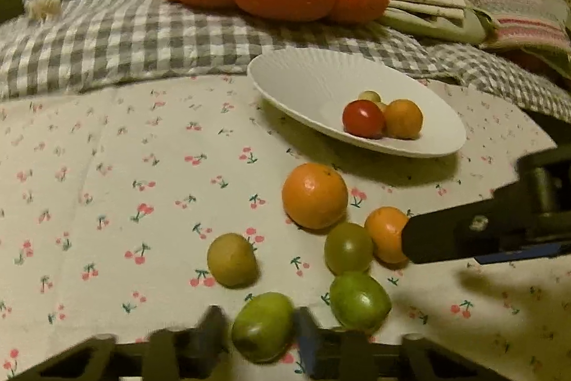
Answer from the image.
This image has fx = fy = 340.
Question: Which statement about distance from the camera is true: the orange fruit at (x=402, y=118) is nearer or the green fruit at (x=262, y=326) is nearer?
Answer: the green fruit is nearer

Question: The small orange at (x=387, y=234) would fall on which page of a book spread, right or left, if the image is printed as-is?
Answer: right

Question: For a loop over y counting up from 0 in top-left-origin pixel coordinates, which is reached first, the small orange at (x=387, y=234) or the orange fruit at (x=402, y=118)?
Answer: the orange fruit

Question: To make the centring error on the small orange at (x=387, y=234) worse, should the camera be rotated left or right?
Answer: left

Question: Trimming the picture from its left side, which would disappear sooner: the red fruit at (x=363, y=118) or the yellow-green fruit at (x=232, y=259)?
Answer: the yellow-green fruit

